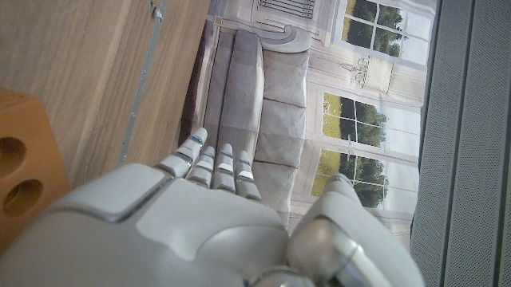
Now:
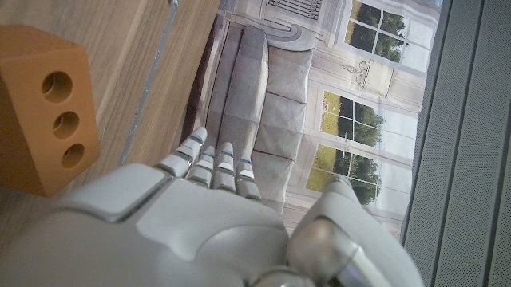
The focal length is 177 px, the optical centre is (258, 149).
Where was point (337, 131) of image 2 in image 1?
[340, 133]
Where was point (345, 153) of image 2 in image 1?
[349, 156]
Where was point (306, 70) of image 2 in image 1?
[304, 72]
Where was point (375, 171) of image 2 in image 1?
[381, 172]
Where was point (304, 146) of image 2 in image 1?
[307, 152]
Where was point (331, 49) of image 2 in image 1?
[328, 47]
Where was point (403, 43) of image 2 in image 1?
[401, 36]
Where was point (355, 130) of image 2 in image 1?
[358, 131]
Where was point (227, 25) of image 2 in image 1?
[218, 30]
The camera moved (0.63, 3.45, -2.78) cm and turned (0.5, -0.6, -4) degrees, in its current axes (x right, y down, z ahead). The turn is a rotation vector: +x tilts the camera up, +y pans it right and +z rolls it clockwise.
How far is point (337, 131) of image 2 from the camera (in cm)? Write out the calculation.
Match in image 1: (340, 133)
Lens distortion: small
With the camera's turn undone = (340, 133) rotated by (-0.5, 0.6, 4) degrees = (343, 140)
Disparity in y = 140 - 131 = 9 px, too small to triangulate
Depth by eye ≈ 61.6 cm
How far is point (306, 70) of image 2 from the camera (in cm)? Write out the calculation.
Match in image 1: (304, 72)
Lens distortion: small, but non-square pixels can throw off triangulation
Depth by eye ≈ 63.8 cm
